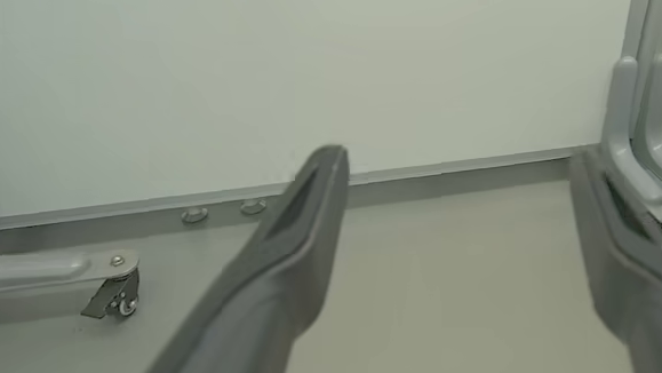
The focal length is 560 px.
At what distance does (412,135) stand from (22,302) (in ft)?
1.807

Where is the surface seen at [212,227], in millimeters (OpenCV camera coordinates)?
(-177, 60, 919)

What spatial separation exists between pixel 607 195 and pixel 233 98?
72.3 centimetres

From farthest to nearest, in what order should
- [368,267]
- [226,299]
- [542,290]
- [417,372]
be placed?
[368,267], [542,290], [417,372], [226,299]

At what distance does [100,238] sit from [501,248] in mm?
592

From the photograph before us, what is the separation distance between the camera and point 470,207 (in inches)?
35.11

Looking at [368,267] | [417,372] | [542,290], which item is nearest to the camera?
[417,372]

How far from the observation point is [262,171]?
2.783 ft

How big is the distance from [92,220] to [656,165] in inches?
34.08

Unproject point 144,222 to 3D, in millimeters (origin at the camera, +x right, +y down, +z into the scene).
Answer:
(-273, 52, 916)

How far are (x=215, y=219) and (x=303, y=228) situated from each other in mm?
867

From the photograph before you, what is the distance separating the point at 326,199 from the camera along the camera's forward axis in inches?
3.61

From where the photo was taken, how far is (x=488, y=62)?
0.776 metres

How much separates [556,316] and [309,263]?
69.6 centimetres

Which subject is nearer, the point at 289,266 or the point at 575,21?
the point at 289,266

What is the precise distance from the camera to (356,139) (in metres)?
0.826

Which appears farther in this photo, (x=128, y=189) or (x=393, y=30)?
(x=128, y=189)

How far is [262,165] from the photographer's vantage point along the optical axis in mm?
844

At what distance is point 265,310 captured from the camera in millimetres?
77

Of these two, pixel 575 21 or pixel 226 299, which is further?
pixel 575 21

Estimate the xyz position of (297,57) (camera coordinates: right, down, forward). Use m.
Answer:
(-0.042, -0.170, 0.751)

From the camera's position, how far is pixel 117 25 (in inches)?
27.94

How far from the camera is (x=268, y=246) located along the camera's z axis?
8.5cm
